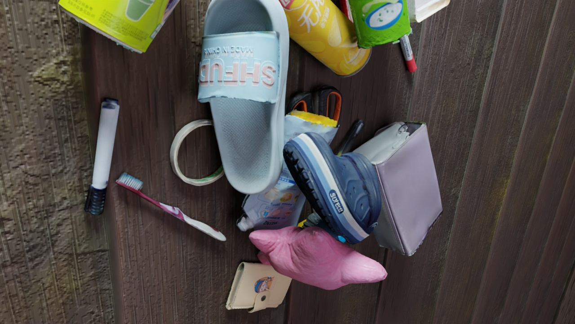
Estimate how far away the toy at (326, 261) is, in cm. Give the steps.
Endpoints: (255, 231), (372, 282)
Physical size ≈ 18.0 cm
Size in the image = sqrt((372 - 255)^2 + (282 - 231)^2) = 128 px
Focal length ≈ 410 px
Depth = focal length * physical size / size in the image = 410 * 18.0 / 128 = 57.7 cm
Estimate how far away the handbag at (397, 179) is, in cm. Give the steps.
Endpoints: (384, 126), (414, 252)
Physical size ≈ 23.3 cm
Size in the image = sqrt((414 - 384)^2 + (252 - 126)^2) = 130 px
Depth = focal length * physical size / size in the image = 410 * 23.3 / 130 = 73.5 cm
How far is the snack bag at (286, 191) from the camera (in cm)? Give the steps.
Endpoints: (313, 113), (263, 228)
Physical size ≈ 17.2 cm
Size in the image = sqrt((313 - 263)^2 + (228 - 113)^2) = 125 px
Depth = focal length * physical size / size in the image = 410 * 17.2 / 125 = 56.4 cm
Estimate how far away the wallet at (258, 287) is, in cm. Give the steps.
Endpoints: (232, 282), (284, 298)
Physical size ≈ 8.9 cm
Size in the image = sqrt((284 - 232)^2 + (298 - 282)^2) = 54 px
Depth = focal length * physical size / size in the image = 410 * 8.9 / 54 = 67.6 cm
